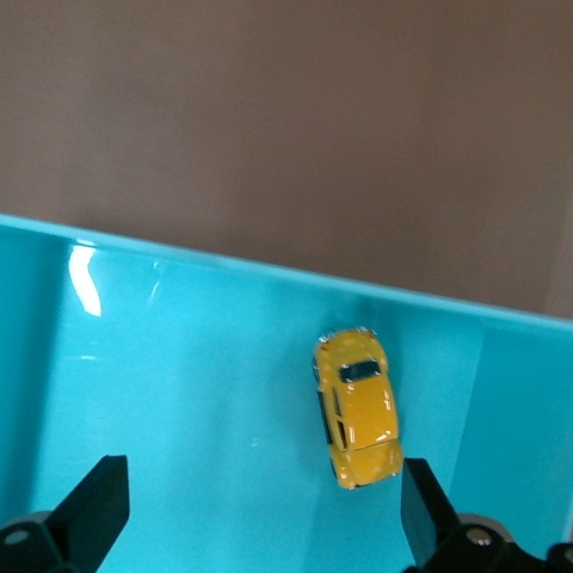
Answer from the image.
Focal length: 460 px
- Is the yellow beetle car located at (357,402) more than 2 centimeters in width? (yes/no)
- Yes.
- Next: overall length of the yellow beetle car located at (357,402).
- Approximately 9.1 centimeters.
